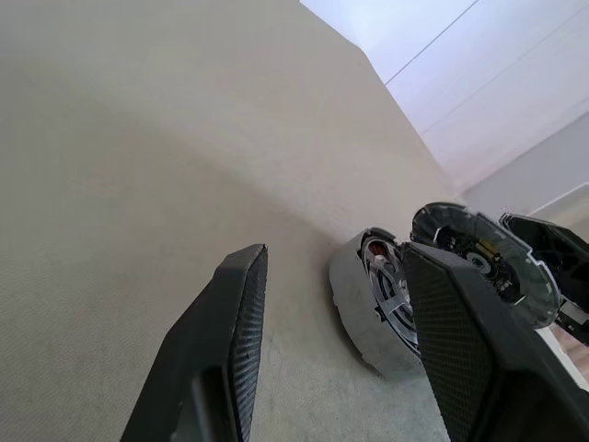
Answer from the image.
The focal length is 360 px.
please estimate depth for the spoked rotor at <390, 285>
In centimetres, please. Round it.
Maybe 20 cm.
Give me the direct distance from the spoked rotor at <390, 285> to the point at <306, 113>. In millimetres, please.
My estimate is 209 mm.
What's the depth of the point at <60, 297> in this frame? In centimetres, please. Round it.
11 cm.
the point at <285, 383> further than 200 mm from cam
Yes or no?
No.
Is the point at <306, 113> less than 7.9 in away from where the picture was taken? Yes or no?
No.
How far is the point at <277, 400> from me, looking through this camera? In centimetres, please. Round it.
It's 14 cm away.
